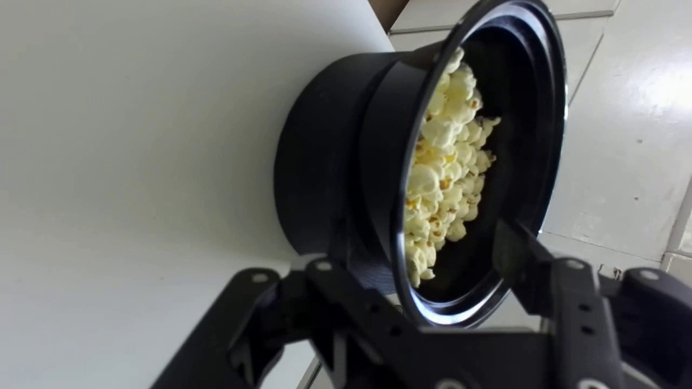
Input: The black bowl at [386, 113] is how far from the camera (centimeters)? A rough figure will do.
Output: 18 cm
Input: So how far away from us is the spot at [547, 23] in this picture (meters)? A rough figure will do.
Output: 0.21 m
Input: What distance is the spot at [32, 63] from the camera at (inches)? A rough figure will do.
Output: 6 in
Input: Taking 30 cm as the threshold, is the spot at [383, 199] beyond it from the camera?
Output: no
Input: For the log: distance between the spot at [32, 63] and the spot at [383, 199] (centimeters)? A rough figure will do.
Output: 14 cm
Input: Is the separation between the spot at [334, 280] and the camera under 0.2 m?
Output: yes
